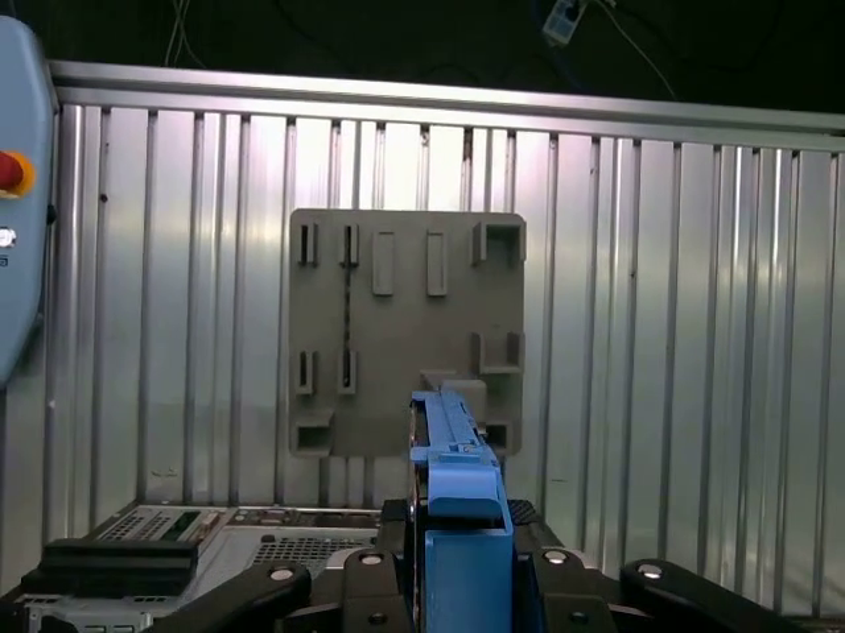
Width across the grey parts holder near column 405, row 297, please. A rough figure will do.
20 cm.
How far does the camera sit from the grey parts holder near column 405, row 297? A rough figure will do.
46 cm.
